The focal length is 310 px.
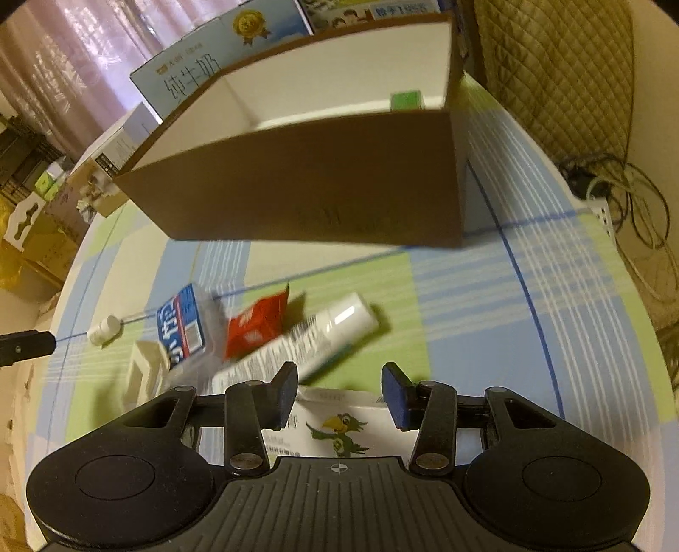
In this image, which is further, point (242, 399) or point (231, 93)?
point (231, 93)

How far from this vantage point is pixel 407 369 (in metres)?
0.194

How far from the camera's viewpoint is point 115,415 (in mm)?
260

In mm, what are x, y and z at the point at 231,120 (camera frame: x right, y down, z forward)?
(-165, -268, 417)

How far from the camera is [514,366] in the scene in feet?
0.554

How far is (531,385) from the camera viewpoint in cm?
15.9

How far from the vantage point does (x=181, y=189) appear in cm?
25.2

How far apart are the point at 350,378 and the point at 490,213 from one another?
6.59 inches

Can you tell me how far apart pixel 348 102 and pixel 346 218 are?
256mm

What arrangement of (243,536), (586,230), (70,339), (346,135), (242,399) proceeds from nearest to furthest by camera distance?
1. (243,536)
2. (242,399)
3. (346,135)
4. (586,230)
5. (70,339)

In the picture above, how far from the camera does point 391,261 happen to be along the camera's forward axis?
240 mm

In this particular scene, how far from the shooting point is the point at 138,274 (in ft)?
1.199

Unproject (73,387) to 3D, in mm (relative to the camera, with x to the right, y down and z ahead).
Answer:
(-369, 129, 313)

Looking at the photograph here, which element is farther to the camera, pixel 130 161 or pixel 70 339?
pixel 70 339

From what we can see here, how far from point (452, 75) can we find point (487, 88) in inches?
16.62

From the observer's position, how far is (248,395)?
8.8cm

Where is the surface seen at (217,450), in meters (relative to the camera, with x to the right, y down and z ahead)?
(-0.090, 0.116, 0.206)

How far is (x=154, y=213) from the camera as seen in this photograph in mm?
310

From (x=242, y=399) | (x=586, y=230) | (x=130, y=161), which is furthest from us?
(x=130, y=161)

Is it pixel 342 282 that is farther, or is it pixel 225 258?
pixel 225 258

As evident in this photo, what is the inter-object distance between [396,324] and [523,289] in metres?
0.093

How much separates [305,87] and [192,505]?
1.521 ft

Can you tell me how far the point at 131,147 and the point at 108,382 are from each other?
408mm
